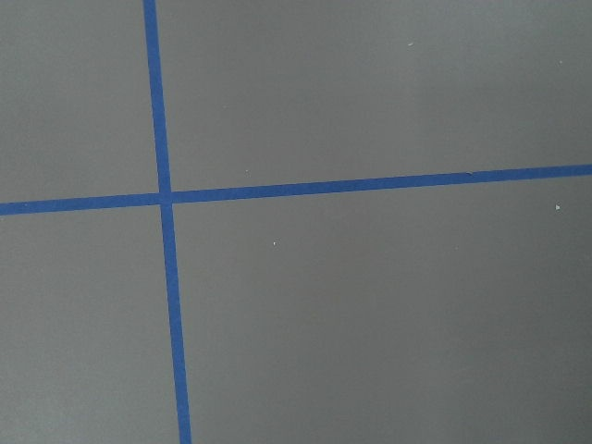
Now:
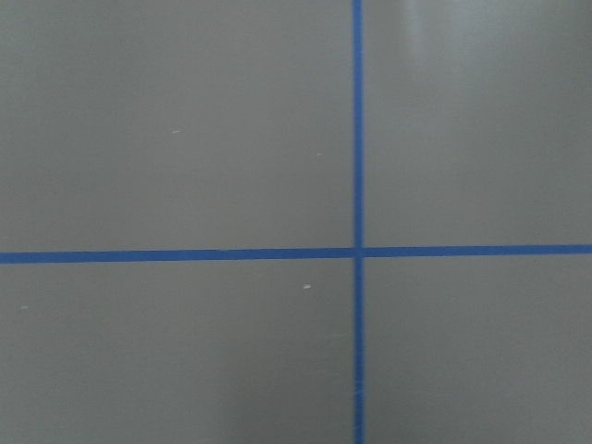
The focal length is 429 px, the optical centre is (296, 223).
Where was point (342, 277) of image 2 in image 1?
[589, 196]
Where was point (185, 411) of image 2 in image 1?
[435, 343]
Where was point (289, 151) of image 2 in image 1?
[528, 59]
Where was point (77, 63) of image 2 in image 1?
out of view
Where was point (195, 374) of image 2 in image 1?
[443, 305]
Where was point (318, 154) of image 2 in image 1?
[559, 62]
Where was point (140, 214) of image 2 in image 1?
[376, 138]
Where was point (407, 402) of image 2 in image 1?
out of view
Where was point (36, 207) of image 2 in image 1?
[269, 137]
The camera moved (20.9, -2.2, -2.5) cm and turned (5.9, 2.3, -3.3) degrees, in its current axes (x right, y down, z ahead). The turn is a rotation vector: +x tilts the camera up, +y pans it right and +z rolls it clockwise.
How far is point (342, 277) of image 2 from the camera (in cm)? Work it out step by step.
In image 1: (589, 196)
Lens distortion: small
With the camera's turn undone = (589, 196) rotated by (-5.9, -2.3, 3.3) degrees = (564, 256)
Parallax in x = 564 - 342 = 222 px
Pixels from centre = 564 - 296 = 268 px
Depth = (focal length · move right - pixels from centre · move ahead) / parallax = (429 · 20.9 - 268 · (-2.5)) / 222 = (8966.1 - (-670)) / 222 = 9636.1 / 222 = 43.4 cm
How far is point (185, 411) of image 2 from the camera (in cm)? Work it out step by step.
In image 1: (435, 343)
Lens distortion: small
With the camera's turn undone = (435, 343) rotated by (-5.9, -2.3, 3.3) degrees = (412, 398)
Parallax in x = 412 - 185 = 227 px
Pixels from centre = 412 - 296 = 116 px
Depth = (focal length · move right - pixels from centre · move ahead) / parallax = (429 · 20.9 - 116 · (-2.5)) / 227 = (8966.1 - (-290)) / 227 = 9256.1 / 227 = 40.8 cm
